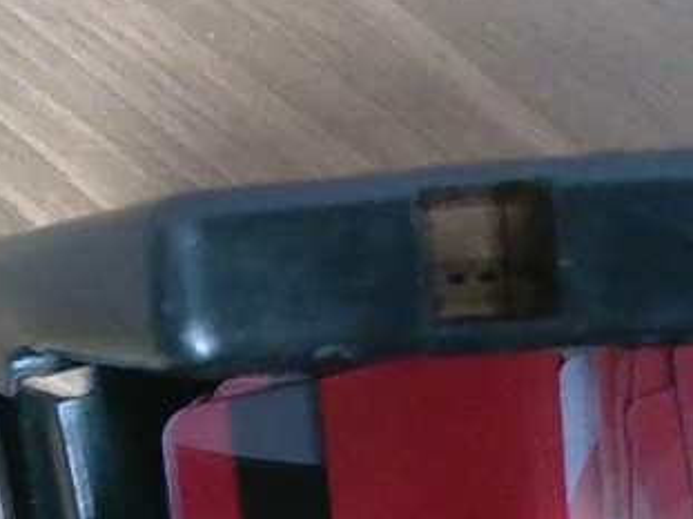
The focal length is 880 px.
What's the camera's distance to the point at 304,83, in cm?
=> That's 12.3 cm.
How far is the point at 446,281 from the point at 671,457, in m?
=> Best guess: 0.076 m.
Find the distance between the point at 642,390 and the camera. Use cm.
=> That's 10.7 cm.
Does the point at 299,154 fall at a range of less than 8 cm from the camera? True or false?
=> False.
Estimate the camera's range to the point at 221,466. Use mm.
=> About 86 mm from the camera.
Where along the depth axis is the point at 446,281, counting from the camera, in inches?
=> The depth is 1.8 in.
